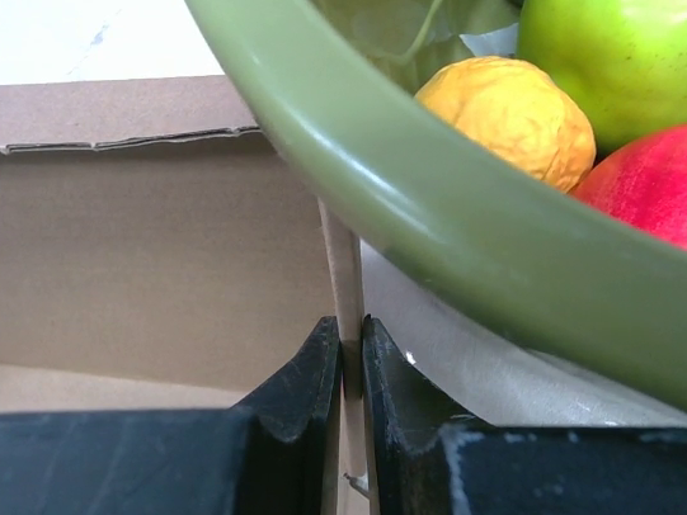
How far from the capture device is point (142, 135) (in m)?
0.126

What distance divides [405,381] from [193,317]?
116 millimetres

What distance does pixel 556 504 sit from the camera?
0.030 meters

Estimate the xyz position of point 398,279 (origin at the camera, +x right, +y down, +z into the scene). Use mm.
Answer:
(23, 9, 208)

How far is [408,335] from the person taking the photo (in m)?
0.201

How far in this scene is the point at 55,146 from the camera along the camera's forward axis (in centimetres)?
13.1

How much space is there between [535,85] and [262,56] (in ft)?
0.307

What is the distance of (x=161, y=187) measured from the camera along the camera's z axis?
0.143 meters

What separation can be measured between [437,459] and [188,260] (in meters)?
0.144

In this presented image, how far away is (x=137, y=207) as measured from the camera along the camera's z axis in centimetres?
15.0

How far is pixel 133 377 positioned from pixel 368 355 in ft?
0.476

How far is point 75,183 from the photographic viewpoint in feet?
0.478

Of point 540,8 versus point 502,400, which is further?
point 502,400

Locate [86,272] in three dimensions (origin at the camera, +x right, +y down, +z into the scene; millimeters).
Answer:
(-90, 5, 176)

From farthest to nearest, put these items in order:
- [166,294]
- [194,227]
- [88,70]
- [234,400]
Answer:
1. [88,70]
2. [234,400]
3. [166,294]
4. [194,227]

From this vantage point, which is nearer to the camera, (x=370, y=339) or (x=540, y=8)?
(x=370, y=339)

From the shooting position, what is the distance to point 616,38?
13.6 cm

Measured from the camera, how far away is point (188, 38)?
262 mm

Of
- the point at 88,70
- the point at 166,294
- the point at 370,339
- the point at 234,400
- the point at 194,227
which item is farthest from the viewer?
the point at 88,70

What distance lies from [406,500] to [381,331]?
8.2cm

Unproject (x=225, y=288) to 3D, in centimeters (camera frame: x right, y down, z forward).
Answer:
(-4.1, 1.1, 17.3)

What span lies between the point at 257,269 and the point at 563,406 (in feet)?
0.405

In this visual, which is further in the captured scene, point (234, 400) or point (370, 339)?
point (234, 400)
